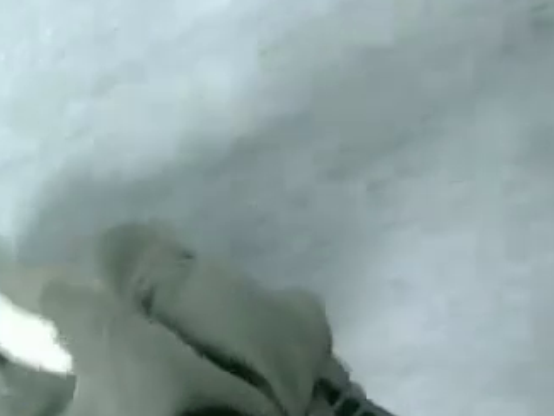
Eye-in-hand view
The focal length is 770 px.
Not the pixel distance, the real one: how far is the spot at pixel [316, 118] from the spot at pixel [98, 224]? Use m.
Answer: around 0.091 meters
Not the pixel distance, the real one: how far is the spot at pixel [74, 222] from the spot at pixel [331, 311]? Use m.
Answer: around 0.104 meters
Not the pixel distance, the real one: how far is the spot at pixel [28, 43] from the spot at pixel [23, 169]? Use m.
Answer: around 0.048 meters
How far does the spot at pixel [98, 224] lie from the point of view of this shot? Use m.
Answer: around 0.294 meters
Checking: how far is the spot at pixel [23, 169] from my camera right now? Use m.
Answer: around 0.305 meters
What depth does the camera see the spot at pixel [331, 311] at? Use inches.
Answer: around 10.6 inches
